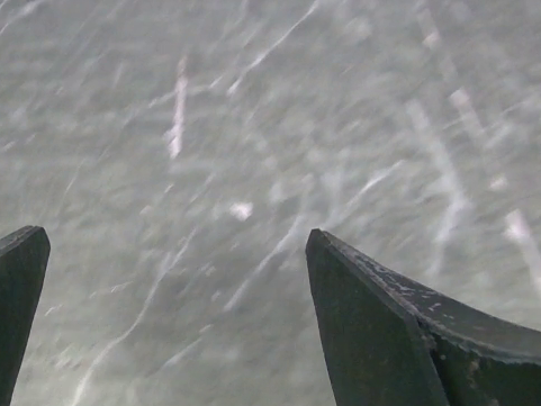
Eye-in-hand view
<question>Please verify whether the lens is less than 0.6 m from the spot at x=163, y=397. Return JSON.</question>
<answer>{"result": true}</answer>
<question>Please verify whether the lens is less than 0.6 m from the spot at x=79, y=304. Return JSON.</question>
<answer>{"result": true}</answer>
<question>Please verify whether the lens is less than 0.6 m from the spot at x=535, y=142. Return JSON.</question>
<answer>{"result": true}</answer>
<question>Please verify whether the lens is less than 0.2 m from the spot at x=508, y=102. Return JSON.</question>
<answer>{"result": false}</answer>
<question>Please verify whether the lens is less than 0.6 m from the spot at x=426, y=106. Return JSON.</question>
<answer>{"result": true}</answer>
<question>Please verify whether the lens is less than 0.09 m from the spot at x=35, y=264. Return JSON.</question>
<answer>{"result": false}</answer>
